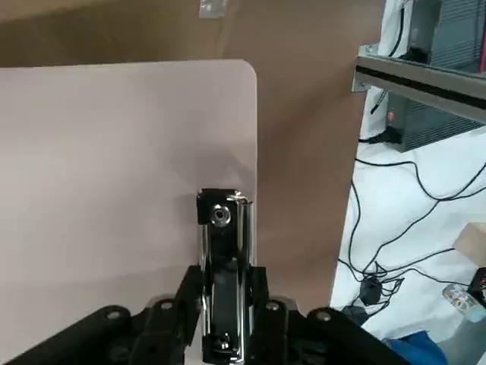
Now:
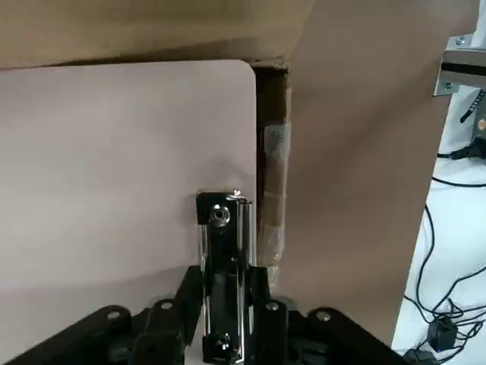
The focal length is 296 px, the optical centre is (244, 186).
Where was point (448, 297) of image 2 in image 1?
[374, 260]
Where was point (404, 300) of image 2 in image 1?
[339, 264]
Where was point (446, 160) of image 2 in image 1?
[365, 144]
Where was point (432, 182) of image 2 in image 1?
[356, 162]
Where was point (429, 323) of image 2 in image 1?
[360, 282]
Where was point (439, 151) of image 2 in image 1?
[360, 137]
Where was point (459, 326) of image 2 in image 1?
[383, 283]
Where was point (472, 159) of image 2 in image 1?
[385, 143]
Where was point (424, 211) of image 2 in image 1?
[351, 187]
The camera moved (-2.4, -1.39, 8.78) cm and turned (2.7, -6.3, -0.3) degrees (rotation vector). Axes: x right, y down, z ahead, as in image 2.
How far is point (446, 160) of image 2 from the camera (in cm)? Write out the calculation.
Match in image 1: (365, 144)
Lens distortion: small
Without the rotation = (365, 144) rotated by (-2.7, 6.3, 0.3) degrees = (404, 157)
Parallax in x = 404 − 446 = -42 px
Pixels from centre = 404 − 244 = 160 px
Depth = (focal length × move right − pixels from centre × move ahead) ÷ parallax = (296 × (-2.4) − 160 × 8.78) ÷ (-42) = (-710.4 − 1404.8) ÷ (-42) = -2115.2 ÷ (-42) = 50.4 cm
